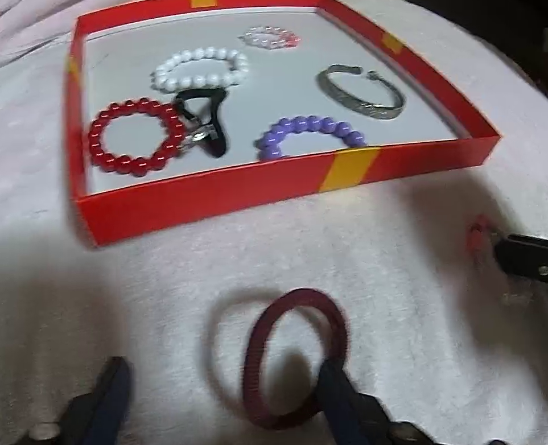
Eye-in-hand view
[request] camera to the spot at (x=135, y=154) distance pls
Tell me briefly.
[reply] The depth is 17.6 cm.
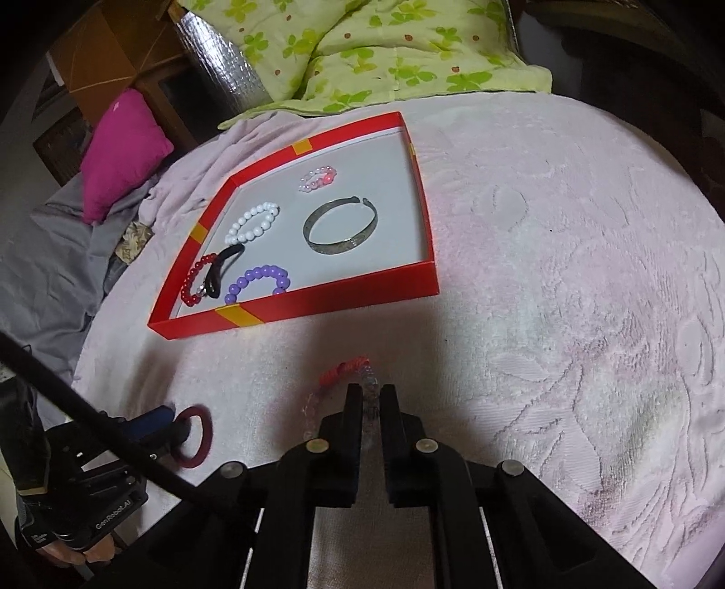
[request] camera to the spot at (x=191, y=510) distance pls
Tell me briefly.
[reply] The depth is 4.6 cm.
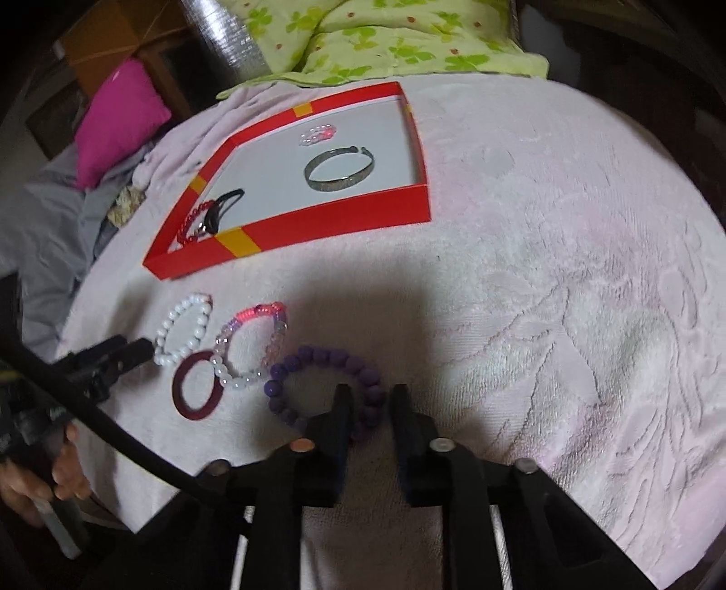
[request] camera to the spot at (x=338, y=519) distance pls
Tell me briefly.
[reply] The depth is 10.4 cm.
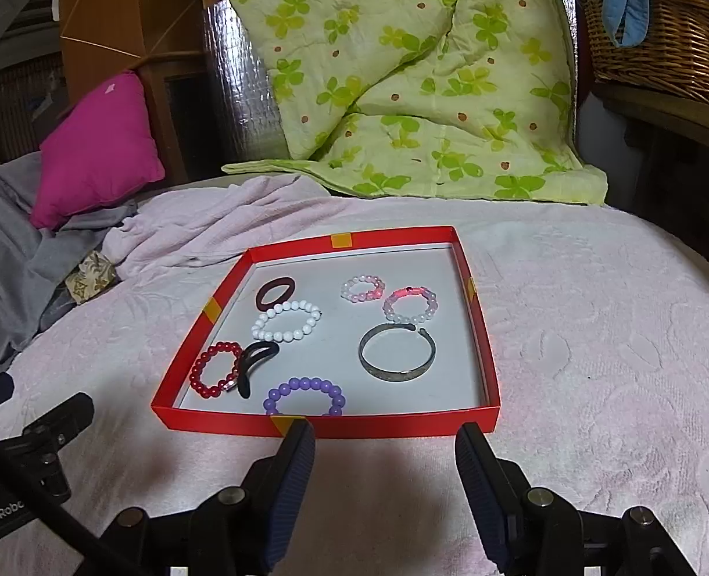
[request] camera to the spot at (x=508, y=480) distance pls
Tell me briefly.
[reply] The depth is 7.2 cm.
